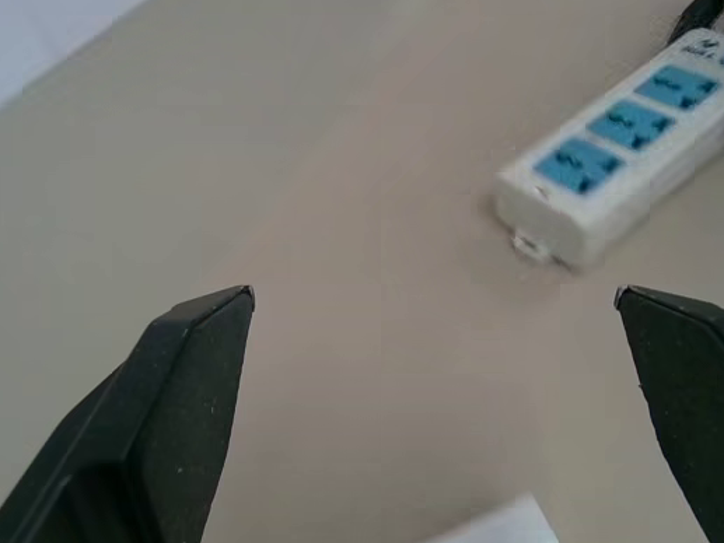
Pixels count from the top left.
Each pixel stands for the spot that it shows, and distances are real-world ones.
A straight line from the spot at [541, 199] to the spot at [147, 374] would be 0.226 meters long.
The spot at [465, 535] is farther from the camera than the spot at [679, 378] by 0.103 meters.
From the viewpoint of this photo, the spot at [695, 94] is 0.279 meters away.
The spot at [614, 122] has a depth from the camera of 0.280 meters.
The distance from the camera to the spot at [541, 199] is 0.258 meters.
